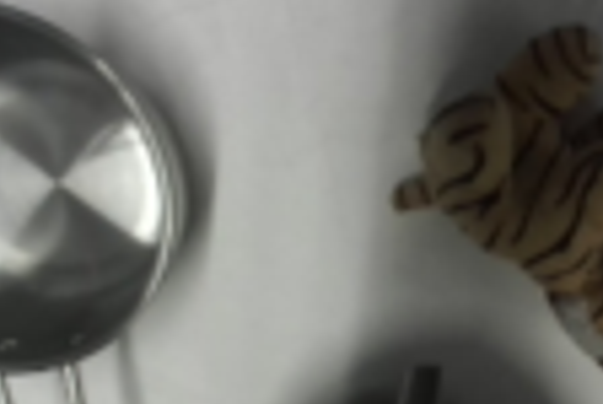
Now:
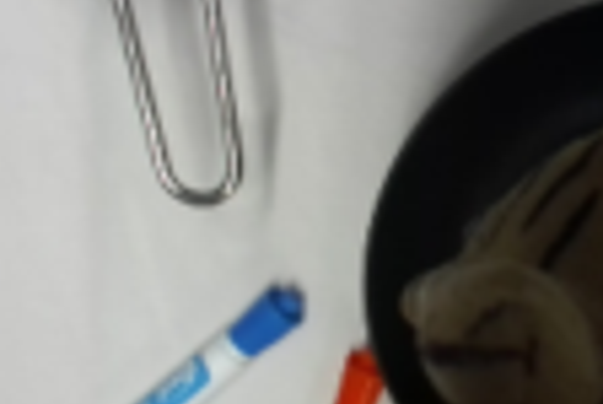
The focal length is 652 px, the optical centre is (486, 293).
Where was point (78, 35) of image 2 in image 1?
out of view
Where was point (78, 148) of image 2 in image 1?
out of view
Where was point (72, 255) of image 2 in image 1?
out of view
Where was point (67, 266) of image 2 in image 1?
out of view
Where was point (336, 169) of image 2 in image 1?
out of view
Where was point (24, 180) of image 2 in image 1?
out of view
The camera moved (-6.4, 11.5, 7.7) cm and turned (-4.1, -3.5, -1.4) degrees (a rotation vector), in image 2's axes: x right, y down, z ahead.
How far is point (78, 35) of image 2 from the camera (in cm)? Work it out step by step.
Same point in image 1: out of view, so can't triangulate
Estimated depth ≈ 23.9 cm
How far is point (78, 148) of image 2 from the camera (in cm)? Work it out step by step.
Same point in image 1: out of view, so can't triangulate
Estimated depth ≈ 25.1 cm
